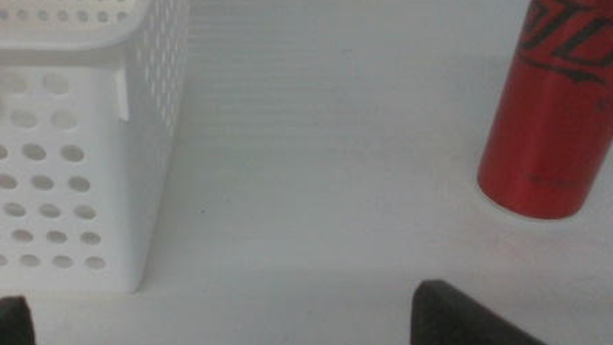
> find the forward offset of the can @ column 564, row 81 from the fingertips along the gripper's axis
Around 0.171 m
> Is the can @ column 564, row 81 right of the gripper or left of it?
Right
